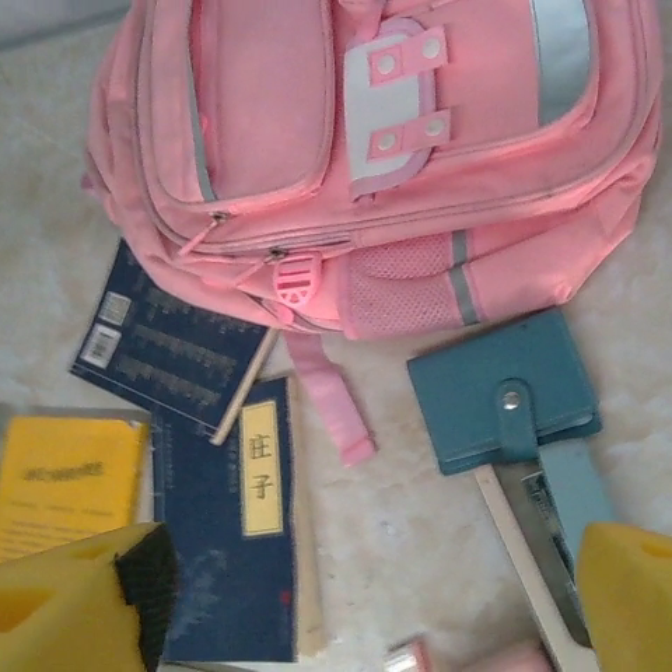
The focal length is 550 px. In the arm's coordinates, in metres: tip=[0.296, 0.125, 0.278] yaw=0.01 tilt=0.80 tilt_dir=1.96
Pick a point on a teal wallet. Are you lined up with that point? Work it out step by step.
Teal wallet: pixel (506, 391)
Spot straight below the gripper: (530, 514)
Offset right in the picture: about -0.007 m
Offset up in the picture: about 0.073 m
Picture right, in the arm's axes = (cos(yaw), sin(yaw)) = (cos(0.01), sin(0.01)) = (1.000, 0.010)
Picture up, in the arm's axes = (-sin(yaw), cos(yaw)) = (-0.010, 1.000)
Move = offset right * picture right + offset up * picture up = -0.007 * (1.000, 0.010) + 0.073 * (-0.010, 1.000) = (-0.008, 0.073) m
Target = tip + move = (0.296, 0.125) + (-0.008, 0.073) = (0.288, 0.198) m
Length of the move = sqrt((-0.008)^2 + 0.073^2) = 0.073 m
Lined up (within 0.02 m)? 0.073 >= 0.02, so no
